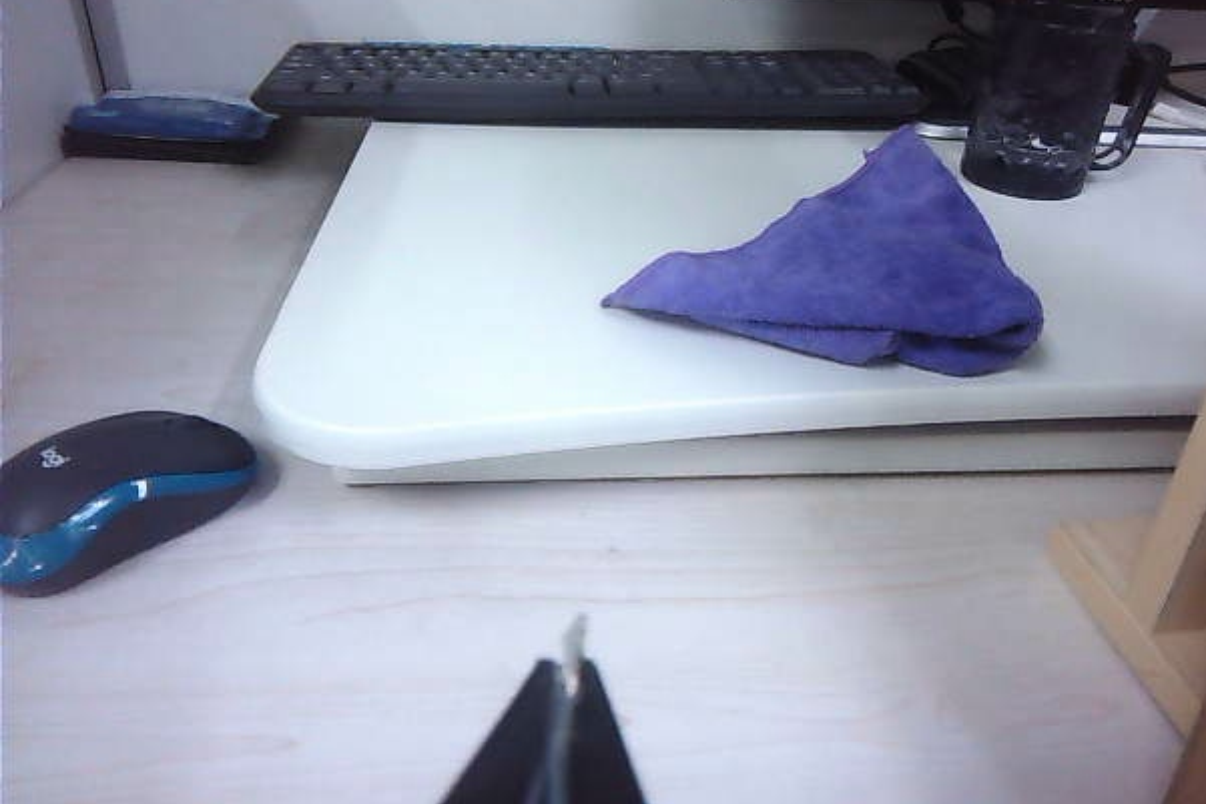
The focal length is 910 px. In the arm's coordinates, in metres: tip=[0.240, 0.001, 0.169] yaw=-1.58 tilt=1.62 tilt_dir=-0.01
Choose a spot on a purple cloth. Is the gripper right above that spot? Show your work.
Purple cloth: pixel (851, 273)
Spot straight below the gripper: below the picture
Offset right in the picture ≈ 0.090 m
Offset up in the picture ≈ 0.274 m
Picture right, in the arm's axes = (cos(yaw), sin(yaw)) = (cos(-1.58), sin(-1.58)) = (-0.009, -1.000)
Picture up, in the arm's axes = (-sin(yaw), cos(yaw)) = (1.000, -0.009)
Move = offset right × picture right + offset up × picture up = 0.090 × (-0.009, -1.000) + 0.274 × (1.000, -0.009) = (0.273, -0.092) m
Target = tip + move = (0.240, 0.001) + (0.273, -0.092) = (0.513, -0.091) m
Distance to move = √(0.273² + (-0.092)²) = 0.288 m
Lined up (within 0.02 m)? 0.288 ≥ 0.02, so no
